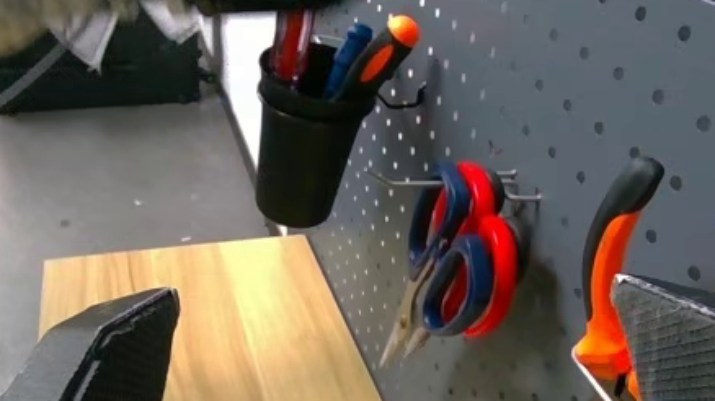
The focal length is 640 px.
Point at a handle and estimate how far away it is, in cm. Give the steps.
Position in the image: (389, 49)
Edges: (346, 100), (413, 20)
Size in pixels = √((413 - 346)² + (100 - 20)²) = 104 px
Physical size ≈ 6.4 cm
Distance = focal length · physical size / size in pixels = 640 · 6.4 / 104 = 39.4 cm
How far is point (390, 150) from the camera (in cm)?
48.0
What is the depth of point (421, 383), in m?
0.484
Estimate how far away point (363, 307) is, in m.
0.598
